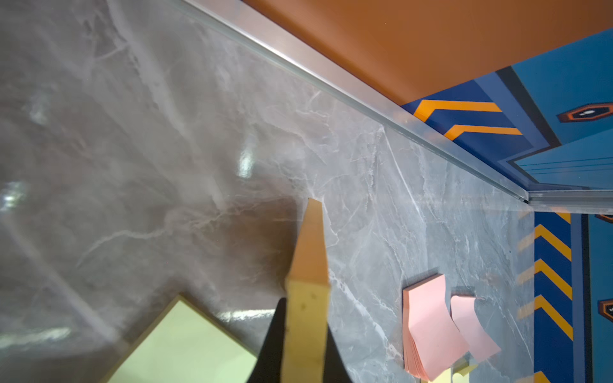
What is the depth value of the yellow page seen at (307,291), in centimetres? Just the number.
5.5

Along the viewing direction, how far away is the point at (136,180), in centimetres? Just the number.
10.5

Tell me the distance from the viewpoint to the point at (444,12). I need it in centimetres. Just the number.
14.4

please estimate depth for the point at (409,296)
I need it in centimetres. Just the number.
21.4

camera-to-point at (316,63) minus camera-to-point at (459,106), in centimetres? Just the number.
-6.4

